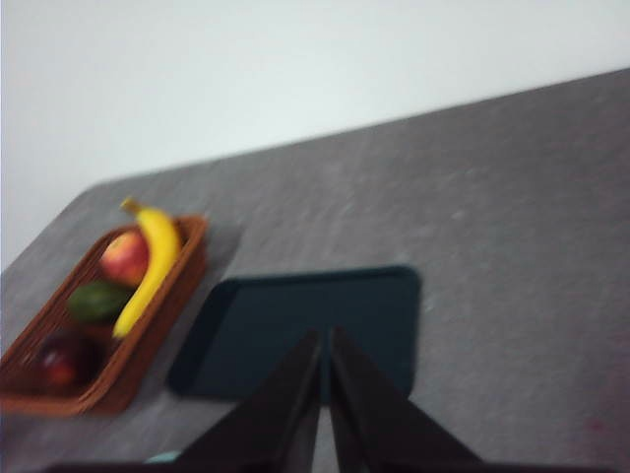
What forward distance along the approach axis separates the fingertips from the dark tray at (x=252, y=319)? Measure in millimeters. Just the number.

335

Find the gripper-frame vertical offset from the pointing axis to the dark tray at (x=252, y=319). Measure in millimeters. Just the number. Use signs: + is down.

203

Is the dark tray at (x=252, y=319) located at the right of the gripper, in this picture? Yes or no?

no

